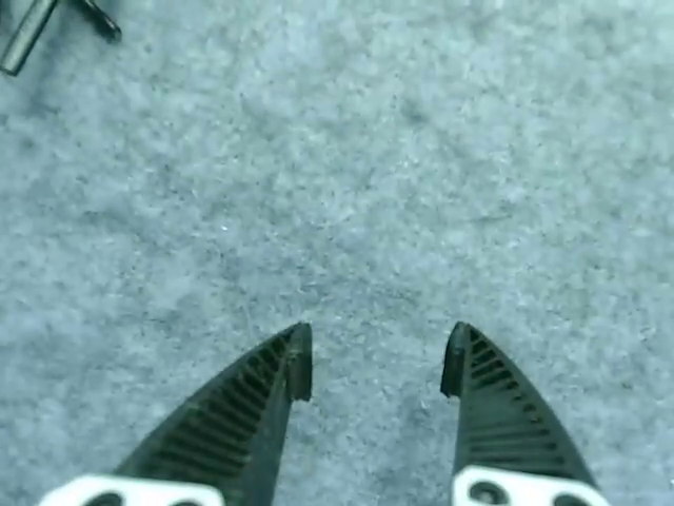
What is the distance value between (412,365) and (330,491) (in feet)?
0.146

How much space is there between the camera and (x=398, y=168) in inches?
5.64

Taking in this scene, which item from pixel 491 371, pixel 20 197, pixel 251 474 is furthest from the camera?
pixel 20 197

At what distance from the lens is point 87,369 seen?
13.6cm

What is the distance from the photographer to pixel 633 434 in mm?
150

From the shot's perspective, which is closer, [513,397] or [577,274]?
[513,397]

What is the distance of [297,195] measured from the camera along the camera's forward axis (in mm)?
140

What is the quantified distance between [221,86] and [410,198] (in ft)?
0.211

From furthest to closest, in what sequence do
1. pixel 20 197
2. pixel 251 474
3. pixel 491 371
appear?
pixel 20 197, pixel 491 371, pixel 251 474

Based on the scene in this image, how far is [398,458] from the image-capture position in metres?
0.143

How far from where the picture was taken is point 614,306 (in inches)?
5.89

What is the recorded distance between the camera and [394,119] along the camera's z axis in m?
0.143

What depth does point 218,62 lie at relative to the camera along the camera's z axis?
13.9 centimetres

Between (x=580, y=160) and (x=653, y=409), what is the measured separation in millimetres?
82

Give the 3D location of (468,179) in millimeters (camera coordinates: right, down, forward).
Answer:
(37, -22, 145)

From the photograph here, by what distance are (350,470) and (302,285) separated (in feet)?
0.187

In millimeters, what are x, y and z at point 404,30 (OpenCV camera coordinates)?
(17, -68, 145)

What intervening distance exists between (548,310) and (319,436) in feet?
0.261

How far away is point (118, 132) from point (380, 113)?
7.6 cm

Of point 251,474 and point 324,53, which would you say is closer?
point 251,474

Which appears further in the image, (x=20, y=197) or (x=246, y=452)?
(x=20, y=197)

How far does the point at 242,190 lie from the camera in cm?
13.9

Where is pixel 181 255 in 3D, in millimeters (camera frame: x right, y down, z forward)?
(-48, 1, 138)
